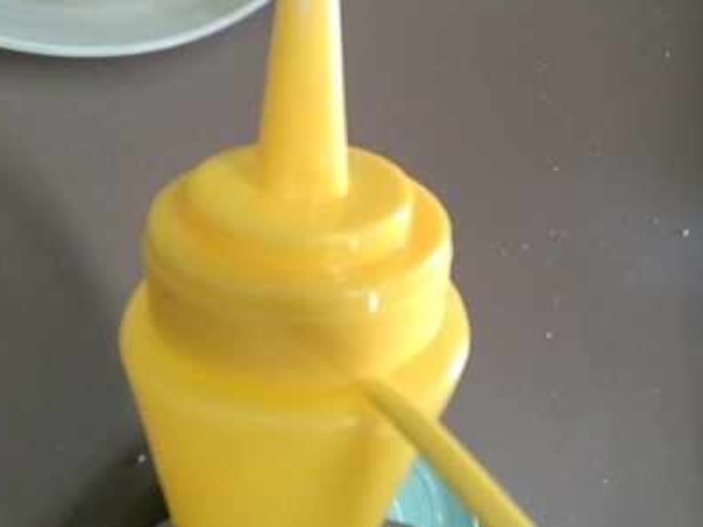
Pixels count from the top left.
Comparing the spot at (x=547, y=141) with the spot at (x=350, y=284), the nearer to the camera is the spot at (x=350, y=284).
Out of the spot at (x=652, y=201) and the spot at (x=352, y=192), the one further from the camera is the spot at (x=652, y=201).
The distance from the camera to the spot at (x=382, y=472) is 8.0 cm.
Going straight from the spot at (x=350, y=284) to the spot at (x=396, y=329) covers 0.8 cm.
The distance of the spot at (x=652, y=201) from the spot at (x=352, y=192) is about 37.4 cm.
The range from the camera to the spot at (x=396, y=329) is 7.4 cm.
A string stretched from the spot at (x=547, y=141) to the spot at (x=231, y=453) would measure 30.3 cm.
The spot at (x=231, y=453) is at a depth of 7.4 cm.
